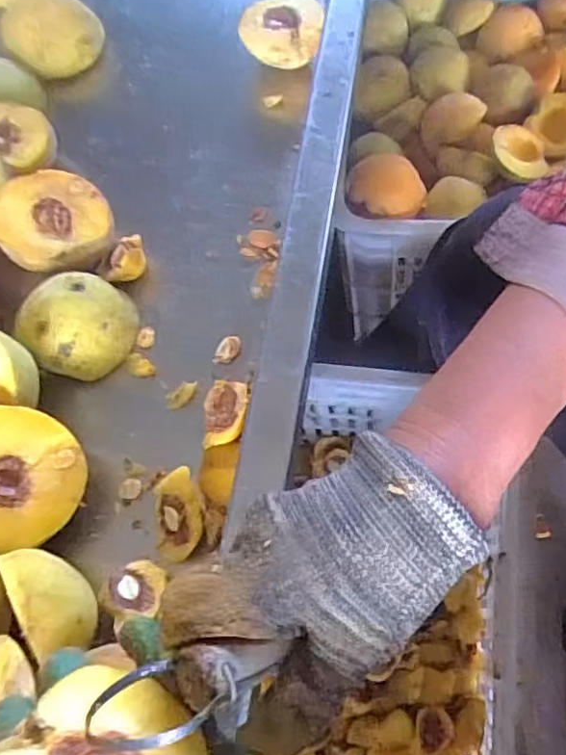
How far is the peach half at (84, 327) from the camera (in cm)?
37.1
